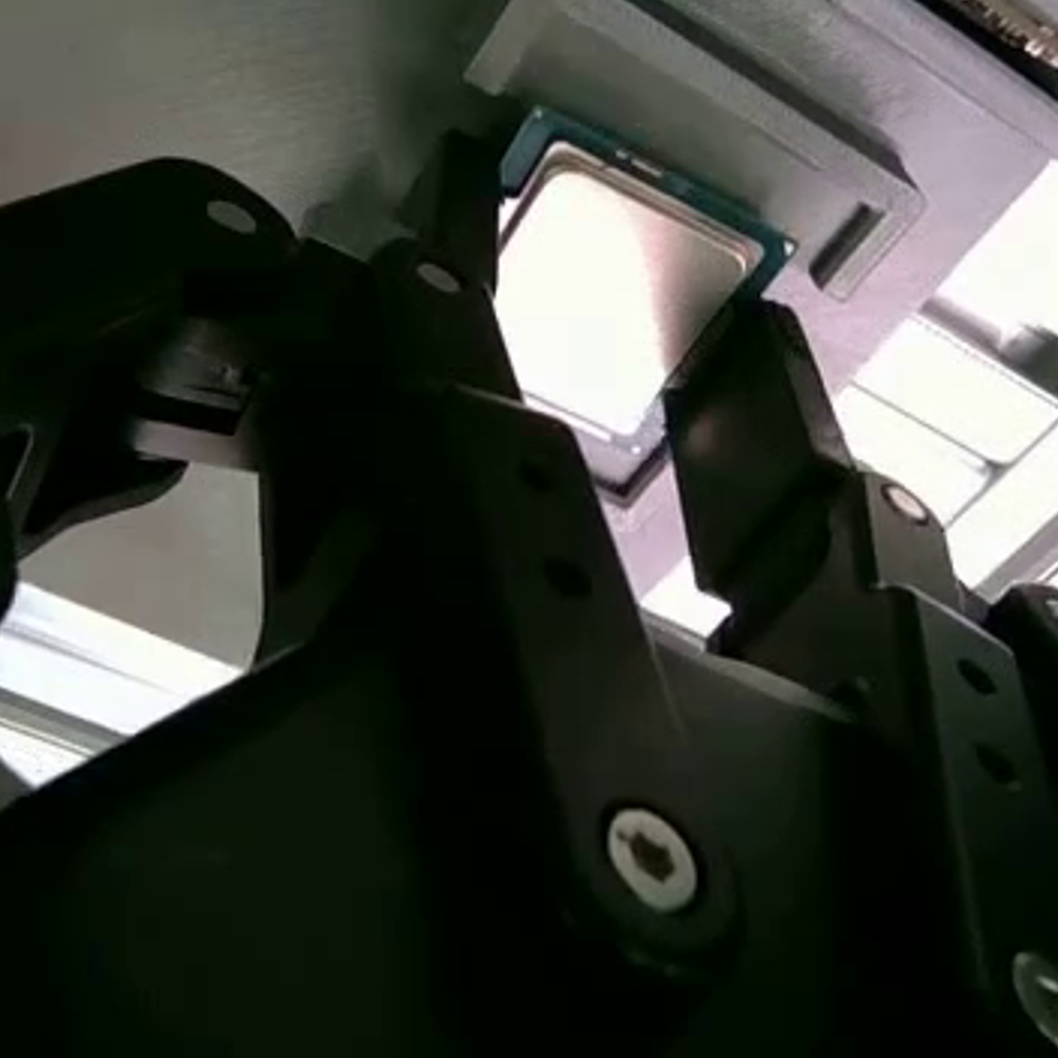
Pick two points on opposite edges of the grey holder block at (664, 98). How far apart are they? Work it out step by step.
Physical size: about 5.8 cm
Edges: (500, 1), (898, 237)
Size in the image = sqrt((898 - 500)^2 + (237 - 1)^2) = 463 px
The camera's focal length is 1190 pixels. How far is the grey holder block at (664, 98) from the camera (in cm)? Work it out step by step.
Distance = focal length * physical size / size in the image = 1190 * 5.8 / 463 = 14.9 cm
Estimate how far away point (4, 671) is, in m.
0.220
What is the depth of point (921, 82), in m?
0.150
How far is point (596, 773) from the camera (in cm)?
6.7
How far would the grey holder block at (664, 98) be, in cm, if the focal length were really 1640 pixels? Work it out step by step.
Distance = focal length * physical size / size in the image = 1640 * 5.8 / 463 = 20.5 cm
